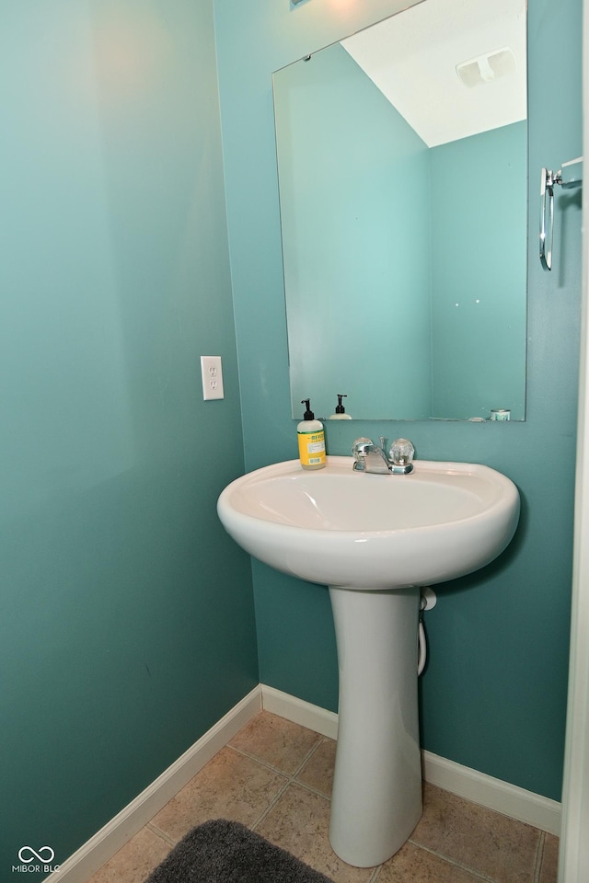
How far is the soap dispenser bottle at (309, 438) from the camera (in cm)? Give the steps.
Opposite edges: (307, 398), (313, 469)
True span ≈ 18.1 cm
Span in the image = sqrt((313 - 307)^2 + (469 - 398)^2) = 71 px
Focal length ≈ 450 px
Distance = focal length * true span / span in the image = 450 * 18.1 / 71 = 114.7 cm
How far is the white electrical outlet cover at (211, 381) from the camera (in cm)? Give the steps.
Opposite edges: (210, 355), (213, 401)
True span ≈ 12.6 cm
Span in the image = sqrt((213 - 210)^2 + (401 - 355)^2) = 46 px
Distance = focal length * true span / span in the image = 450 * 12.6 / 46 = 123.3 cm
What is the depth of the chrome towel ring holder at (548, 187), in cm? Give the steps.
Opposite edges: (553, 170), (550, 271)
True span ≈ 19.2 cm
Span in the image = sqrt((553 - 550)^2 + (271 - 170)^2) = 101 px
Distance = focal length * true span / span in the image = 450 * 19.2 / 101 = 85.5 cm
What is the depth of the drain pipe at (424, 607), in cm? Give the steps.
Opposite edges: (426, 587), (421, 676)
True span ≈ 21.9 cm
Span in the image = sqrt((426 - 421)^2 + (676 - 587)^2) = 89 px
Distance = focal length * true span / span in the image = 450 * 21.9 / 89 = 110.7 cm
